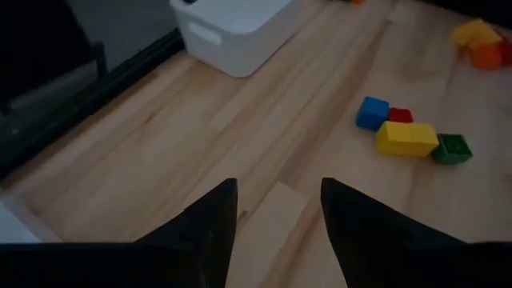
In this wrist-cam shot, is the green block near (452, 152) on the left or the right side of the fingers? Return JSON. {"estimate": "right"}
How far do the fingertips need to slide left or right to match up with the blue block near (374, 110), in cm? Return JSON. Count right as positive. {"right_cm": 13.8}
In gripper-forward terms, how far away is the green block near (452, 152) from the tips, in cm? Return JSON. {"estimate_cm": 19.1}
